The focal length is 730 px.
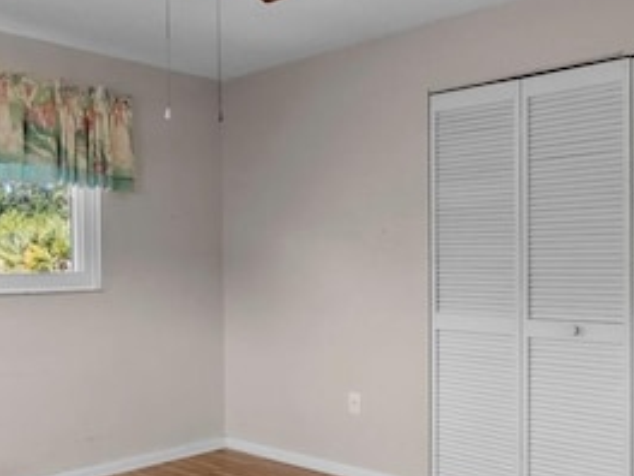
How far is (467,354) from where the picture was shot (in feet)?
12.1

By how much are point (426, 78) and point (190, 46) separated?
1274 mm

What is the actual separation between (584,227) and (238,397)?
7.60 feet

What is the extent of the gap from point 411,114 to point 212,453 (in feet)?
7.72

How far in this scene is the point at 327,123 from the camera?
4.24 meters

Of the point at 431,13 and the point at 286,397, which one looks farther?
the point at 286,397

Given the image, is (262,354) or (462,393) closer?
(462,393)

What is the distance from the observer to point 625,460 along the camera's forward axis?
3230 millimetres

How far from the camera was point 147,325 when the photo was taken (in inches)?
166

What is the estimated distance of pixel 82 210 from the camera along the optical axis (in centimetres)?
397

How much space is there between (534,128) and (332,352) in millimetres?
1581

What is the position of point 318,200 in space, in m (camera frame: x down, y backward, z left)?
(-0.21, -4.27, 0.01)

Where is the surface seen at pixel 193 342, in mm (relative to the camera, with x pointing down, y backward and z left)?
(657, -4496, 783)

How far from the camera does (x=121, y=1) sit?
330 centimetres

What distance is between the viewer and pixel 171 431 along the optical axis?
4333mm

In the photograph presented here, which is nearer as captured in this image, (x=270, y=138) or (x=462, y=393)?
(x=462, y=393)

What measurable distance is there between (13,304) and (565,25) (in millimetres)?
2893

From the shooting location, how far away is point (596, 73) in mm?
3357

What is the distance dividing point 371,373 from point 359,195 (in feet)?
3.17

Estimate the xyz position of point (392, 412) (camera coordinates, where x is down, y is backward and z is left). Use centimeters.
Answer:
(93, -393, -38)

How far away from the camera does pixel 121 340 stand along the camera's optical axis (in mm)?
4060
